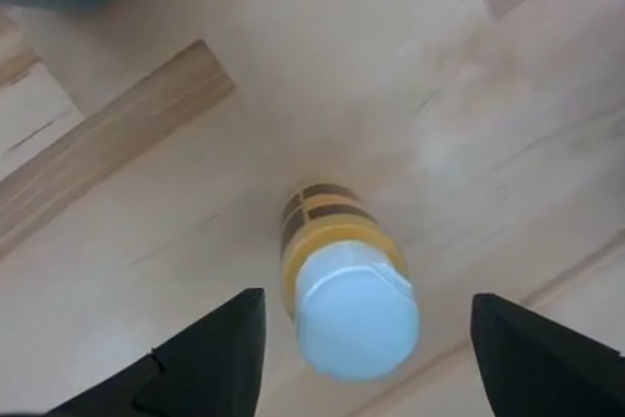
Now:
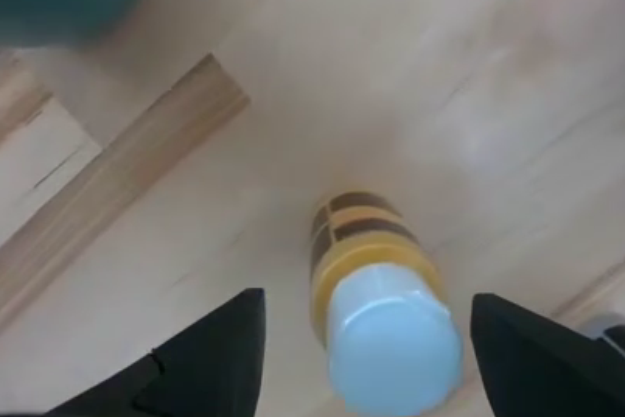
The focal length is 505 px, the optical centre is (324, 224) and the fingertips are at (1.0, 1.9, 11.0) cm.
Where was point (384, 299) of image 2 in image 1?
[354, 267]
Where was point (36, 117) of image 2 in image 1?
[21, 79]
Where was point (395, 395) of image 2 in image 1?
[358, 359]
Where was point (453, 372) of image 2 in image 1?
[412, 339]
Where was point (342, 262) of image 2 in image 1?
[315, 237]
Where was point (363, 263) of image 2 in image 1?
[334, 240]
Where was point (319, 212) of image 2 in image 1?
[292, 199]
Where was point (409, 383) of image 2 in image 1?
[371, 348]
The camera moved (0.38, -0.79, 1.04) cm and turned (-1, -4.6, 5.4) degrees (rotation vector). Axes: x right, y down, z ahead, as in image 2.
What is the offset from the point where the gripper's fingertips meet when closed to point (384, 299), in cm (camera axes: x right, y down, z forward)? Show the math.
Same point in image 1: (354, 267)
Lens distortion: small
With the camera's turn undone = (354, 267) rotated by (1, 4.6, -5.4) degrees = (398, 254)
Parallax in y = 254 - 299 = -45 px
Pixels from centre = 254 - 224 = 30 px
Depth = (focal length * move down - pixels from centre * move ahead) / parallax = (505 * (-0.79) - 30 * 1.04) / (-45) = (-398.95 - 31.2) / (-45) = -430.15 / (-45) = 9.6 cm
Right of the camera = (x - centre x) * depth / focal length = (384 - 324) * 9.6 / 505 = 1.1 cm
Down from the camera = (y - centre y) * depth / focal length = (299 - 224) * 9.6 / 505 = 1.4 cm
From the fingertips = (right, down, depth) - fingertips = (1.1, 1.4, 9.6) - (1.0, 1.9, 11.0) = (0.1, -0.5, -1.4) cm
Between the fingers? yes
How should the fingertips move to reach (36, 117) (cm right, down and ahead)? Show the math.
Same point in image 1: (21, 79)
Lens distortion: small
With the camera's turn undone = (21, 79) rotated by (1, 4.6, -5.4) degrees = (60, 102)
Parallax in x = 60 - 36 = 24 px
Pixels from centre = 60 - 324 = -264 px
Depth = (focal length * move right - pixels from centre * move ahead) / parallax = (505 * 0.38 - (-264) * 1.04) / 24 = (191.9 - (-274.56)) / 24 = 466.46 / 24 = 19.4 cm
Right of the camera = (x - centre x) * depth / focal length = (36 - 324) * 19.4 / 505 = -11.1 cm
Down from the camera = (y - centre y) * depth / focal length = (117 - 224) * 19.4 / 505 = -4.1 cm
From the fingertips = (right, down, depth) - fingertips = (-11.1, -4.1, 19.4) - (1.0, 1.9, 11.0) = (-12.1, -6.0, 8.4) cm
Between the fingers? no
